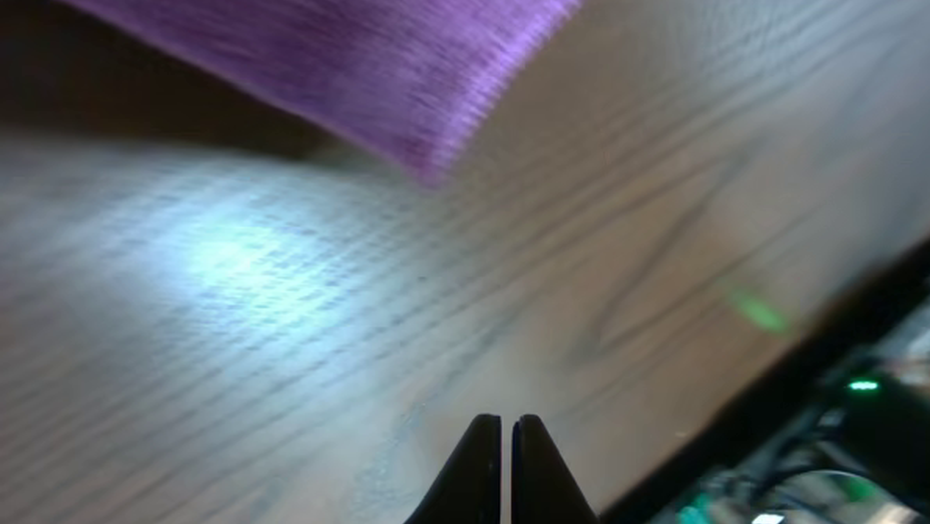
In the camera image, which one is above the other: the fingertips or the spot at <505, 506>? the fingertips
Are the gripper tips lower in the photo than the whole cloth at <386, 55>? yes
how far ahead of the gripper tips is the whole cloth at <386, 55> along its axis 3.1 centimeters
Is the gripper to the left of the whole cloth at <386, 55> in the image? no
